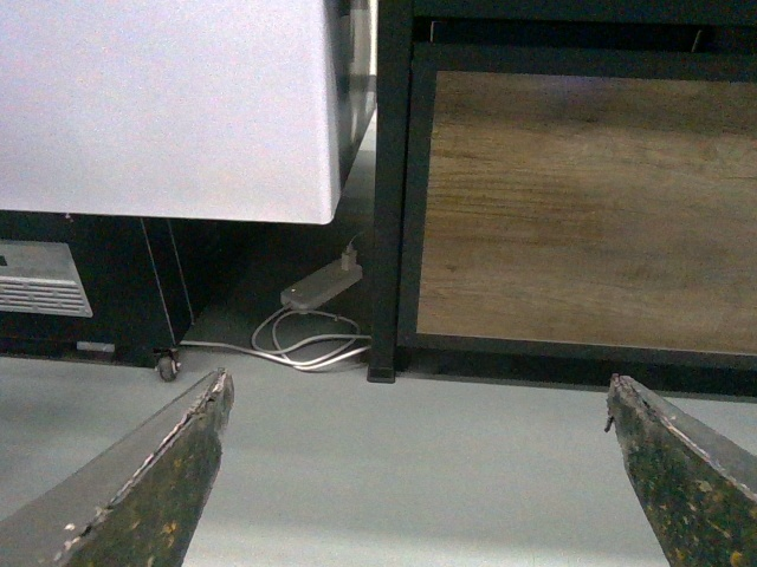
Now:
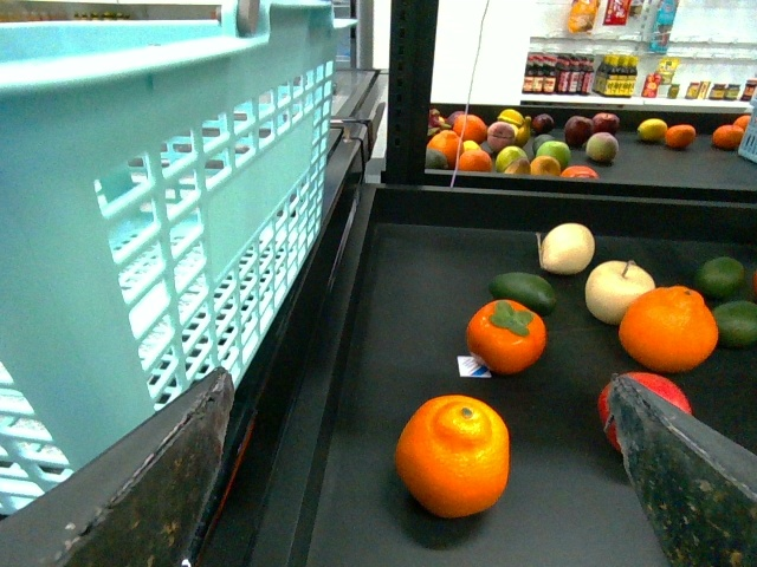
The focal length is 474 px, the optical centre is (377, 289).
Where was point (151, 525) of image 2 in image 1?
on the gripper
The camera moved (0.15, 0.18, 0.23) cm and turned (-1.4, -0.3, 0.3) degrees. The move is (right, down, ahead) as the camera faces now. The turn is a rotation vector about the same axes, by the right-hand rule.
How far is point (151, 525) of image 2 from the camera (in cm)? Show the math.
Match in image 1: it moves with the camera, so can't triangulate
Estimated depth ~ 7.2 cm
